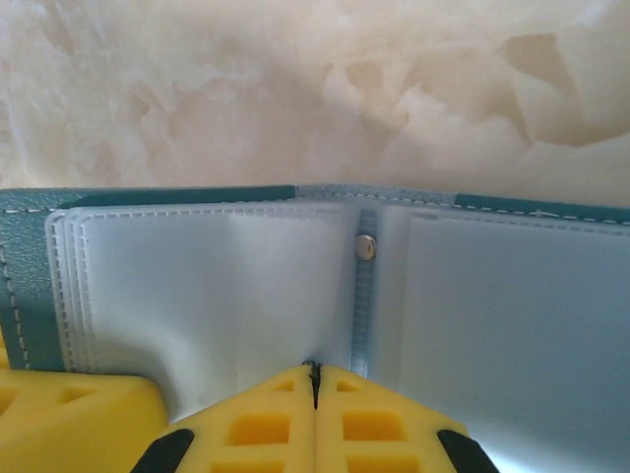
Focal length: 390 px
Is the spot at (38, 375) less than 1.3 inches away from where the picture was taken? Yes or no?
no

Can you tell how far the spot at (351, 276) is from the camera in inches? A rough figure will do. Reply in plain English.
Looks like 4 inches.

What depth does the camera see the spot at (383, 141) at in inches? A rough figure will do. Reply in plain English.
4 inches from the camera.

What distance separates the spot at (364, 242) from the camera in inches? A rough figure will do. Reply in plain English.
It's roughly 4 inches from the lens.

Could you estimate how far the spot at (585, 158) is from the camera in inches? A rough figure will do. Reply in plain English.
Around 3 inches.

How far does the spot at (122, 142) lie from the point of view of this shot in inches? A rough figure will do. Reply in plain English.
It's roughly 6 inches from the lens.

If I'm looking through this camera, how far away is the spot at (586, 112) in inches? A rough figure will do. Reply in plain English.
Depth: 3 inches.

